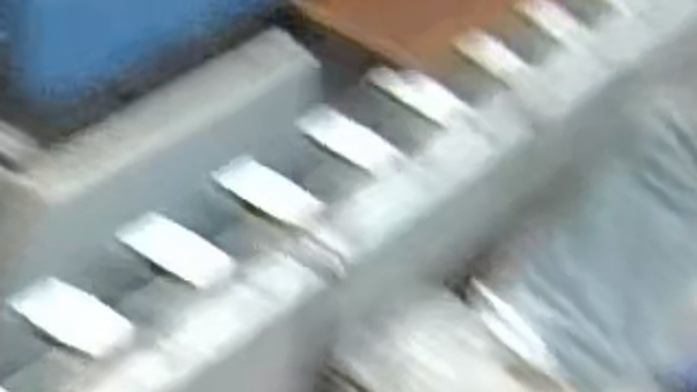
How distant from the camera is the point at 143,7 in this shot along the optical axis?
545 millimetres

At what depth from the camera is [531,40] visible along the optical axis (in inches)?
24.45

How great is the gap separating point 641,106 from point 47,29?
1.074ft

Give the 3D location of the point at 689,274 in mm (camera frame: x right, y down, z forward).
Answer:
(171, 40, 624)

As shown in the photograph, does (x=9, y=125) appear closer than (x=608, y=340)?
Yes

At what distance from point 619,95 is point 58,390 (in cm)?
35.9

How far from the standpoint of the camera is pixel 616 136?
0.660m

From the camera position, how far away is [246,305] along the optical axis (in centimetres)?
49.9

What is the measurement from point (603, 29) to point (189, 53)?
225mm

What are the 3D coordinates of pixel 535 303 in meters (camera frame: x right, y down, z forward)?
(0.093, 0.053, 0.620)

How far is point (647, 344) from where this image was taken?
607 millimetres

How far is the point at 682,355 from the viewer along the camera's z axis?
60.5 cm

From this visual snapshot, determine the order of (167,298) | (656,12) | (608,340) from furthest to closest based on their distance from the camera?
(656,12)
(608,340)
(167,298)

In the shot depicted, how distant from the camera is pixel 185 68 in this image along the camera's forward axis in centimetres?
58.0

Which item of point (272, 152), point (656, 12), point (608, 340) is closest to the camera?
point (272, 152)

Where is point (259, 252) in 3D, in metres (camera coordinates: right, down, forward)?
(-0.035, 0.023, 0.499)

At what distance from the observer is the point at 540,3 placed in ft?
2.076

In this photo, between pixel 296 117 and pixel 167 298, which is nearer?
pixel 167 298

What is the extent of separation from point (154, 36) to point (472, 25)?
15.3cm

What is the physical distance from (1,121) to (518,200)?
0.256m

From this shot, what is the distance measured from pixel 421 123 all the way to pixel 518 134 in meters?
0.066

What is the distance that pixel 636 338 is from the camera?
0.609 metres

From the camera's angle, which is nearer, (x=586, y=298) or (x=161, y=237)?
(x=161, y=237)
